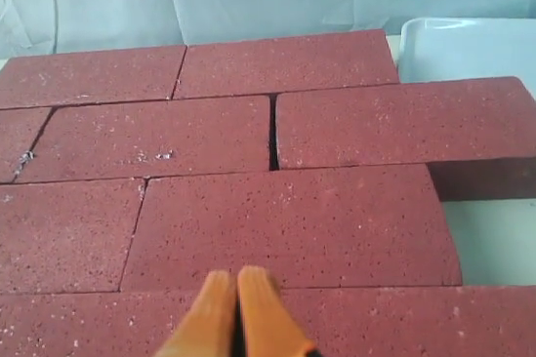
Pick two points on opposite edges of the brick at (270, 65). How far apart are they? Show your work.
Physical size ≈ 23.4 cm
Endpoints: (181, 72), (391, 56)
Size in the image = √((391 − 181)² + (72 − 56)²) = 211 px
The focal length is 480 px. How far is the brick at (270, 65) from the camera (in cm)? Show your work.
Depth = focal length × physical size ÷ size in the image = 480 × 23.4 ÷ 211 = 53.2 cm
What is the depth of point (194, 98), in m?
0.514
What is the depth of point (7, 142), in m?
0.496
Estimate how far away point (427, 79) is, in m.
0.569
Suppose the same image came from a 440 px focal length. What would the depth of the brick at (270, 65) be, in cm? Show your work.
Depth = focal length × physical size ÷ size in the image = 440 × 23.4 ÷ 211 = 48.8 cm
